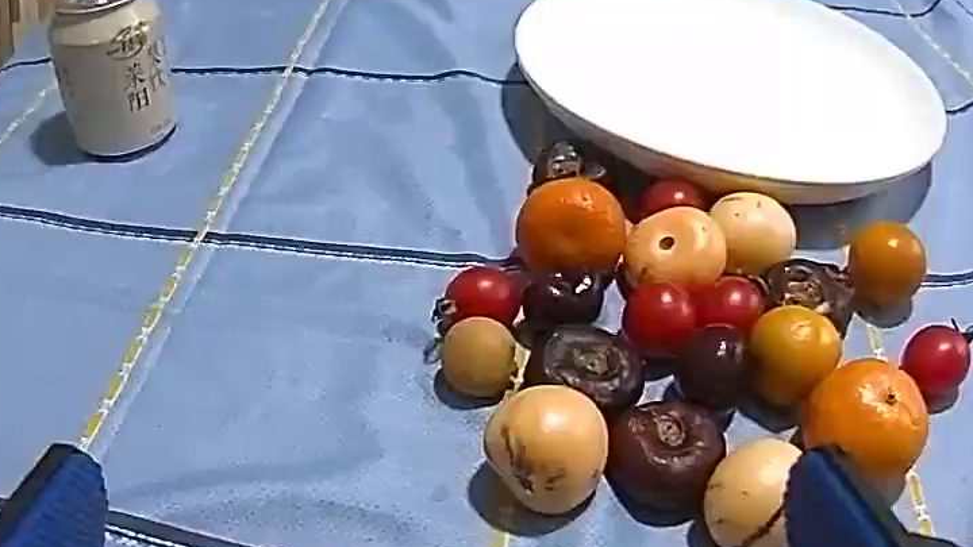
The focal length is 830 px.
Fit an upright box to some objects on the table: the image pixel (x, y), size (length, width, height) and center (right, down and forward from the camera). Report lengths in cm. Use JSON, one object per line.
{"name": "beige round fruit", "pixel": [547, 445], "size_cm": [3.8, 2.7, 3.3], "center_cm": [1.9, 6.1, 26.4]}
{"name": "red cherry tomato", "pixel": [658, 319], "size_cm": [2.7, 1.8, 2.4], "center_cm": [6.7, 2.3, 31.9]}

